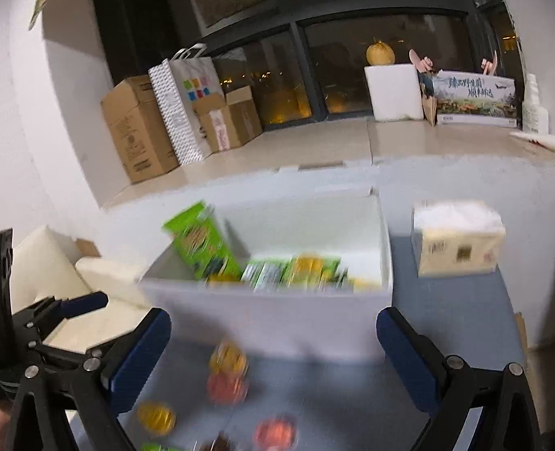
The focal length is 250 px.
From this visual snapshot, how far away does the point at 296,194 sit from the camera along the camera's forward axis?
1.604 ft

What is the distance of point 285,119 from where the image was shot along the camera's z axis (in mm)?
965

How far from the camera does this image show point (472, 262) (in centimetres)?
26.9

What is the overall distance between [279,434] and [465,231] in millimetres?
318

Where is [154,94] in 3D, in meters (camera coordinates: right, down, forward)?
(-0.435, -0.478, 0.728)

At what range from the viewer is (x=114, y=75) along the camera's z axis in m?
0.782

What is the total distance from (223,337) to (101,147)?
2.942 ft

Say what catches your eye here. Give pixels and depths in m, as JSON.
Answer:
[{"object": "tissue pack", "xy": [458, 238], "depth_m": 0.259}]

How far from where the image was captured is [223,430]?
19.4 cm

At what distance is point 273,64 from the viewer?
84.5 centimetres

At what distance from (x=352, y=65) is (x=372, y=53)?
0.548 feet

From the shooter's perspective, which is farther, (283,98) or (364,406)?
(283,98)

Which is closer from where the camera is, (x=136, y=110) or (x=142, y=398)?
(x=142, y=398)

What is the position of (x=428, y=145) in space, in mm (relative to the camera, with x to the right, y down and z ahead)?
(305, -165, 418)

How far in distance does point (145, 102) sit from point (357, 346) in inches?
35.71

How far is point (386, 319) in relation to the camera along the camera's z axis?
94mm

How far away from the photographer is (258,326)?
9.42 inches

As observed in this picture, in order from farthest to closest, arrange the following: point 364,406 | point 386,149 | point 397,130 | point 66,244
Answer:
point 66,244
point 397,130
point 386,149
point 364,406
